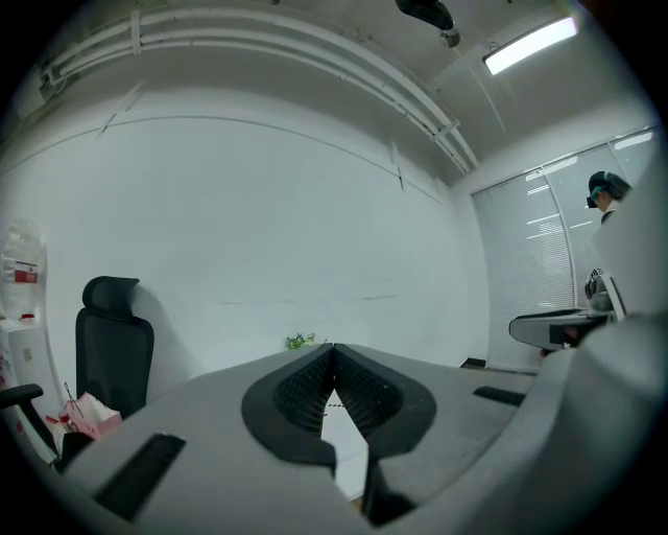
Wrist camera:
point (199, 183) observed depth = 23.4 inches.
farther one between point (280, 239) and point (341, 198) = Point (341, 198).
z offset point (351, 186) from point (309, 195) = 6.5 inches.
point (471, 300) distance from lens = 68.5 inches.
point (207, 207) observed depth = 23.8 inches.
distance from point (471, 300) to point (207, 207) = 111.7 inches.
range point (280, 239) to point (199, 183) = 20.4 inches.
